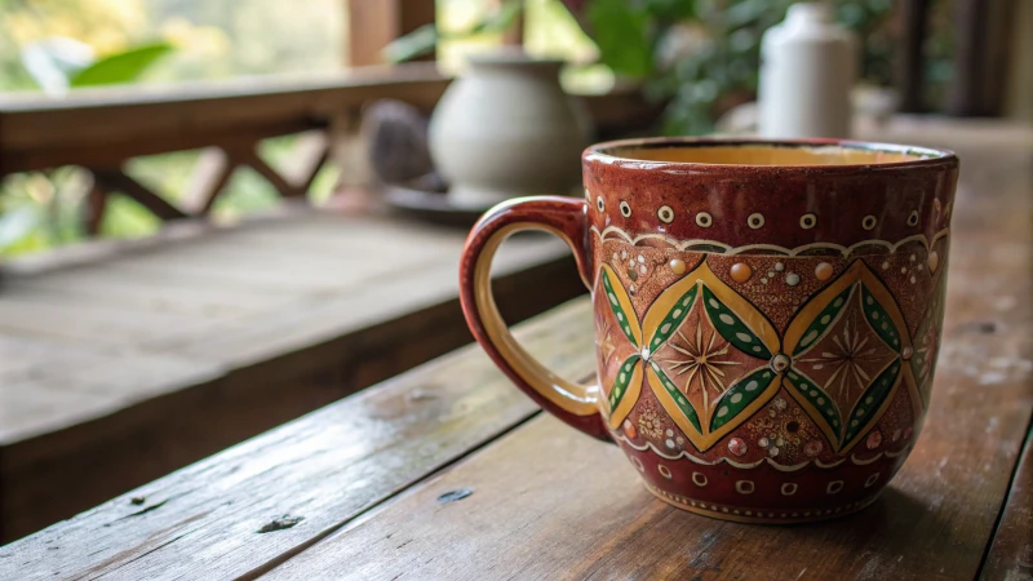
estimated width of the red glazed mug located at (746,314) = 119 millimeters
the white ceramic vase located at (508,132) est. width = 126 millimeters
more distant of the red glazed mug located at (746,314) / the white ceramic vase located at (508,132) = the white ceramic vase
